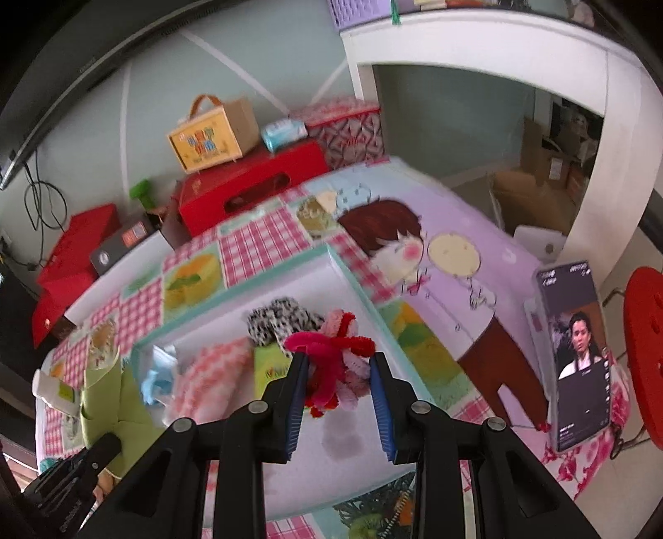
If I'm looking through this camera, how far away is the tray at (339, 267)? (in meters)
0.27m
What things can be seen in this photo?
A shallow tray holding bunched fabric items, a patterned tablecloth, several boxes, a phone showing a person, a red stool and black gripper jaws are in view.
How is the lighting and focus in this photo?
The scene is lit well enough to make out, but the image is somewhat soft and its edges are darker.
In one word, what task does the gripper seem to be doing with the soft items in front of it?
Sorting
